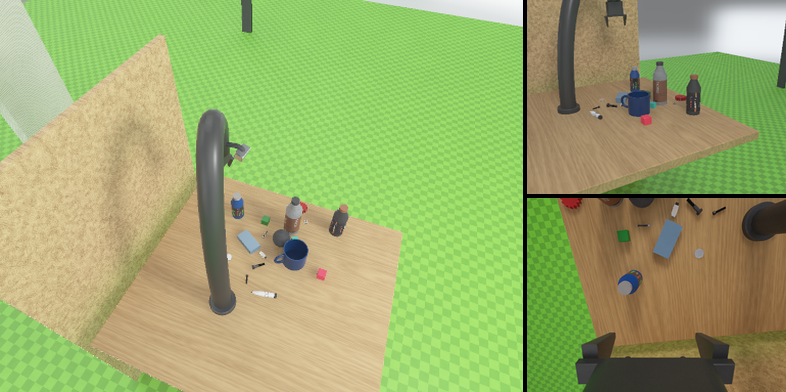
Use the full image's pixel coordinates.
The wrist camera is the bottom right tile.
600 mm forward along the gripper axis — would that still leave it short of the bolt near (644, 225)? Answer yes or no.

No

what in-plane offset gets the end effector aligned with the cube near (624, 236) in the wrist cam view
Report lengths in mm.

Left: 82 mm and up: 118 mm

distance from fingertips to the plug? Report lengths in mm.

356 mm

Find the left/right offset of the bottle near (630, 282) relative to the tips of the gripper. Report lengths in mm.

Left: 58 mm

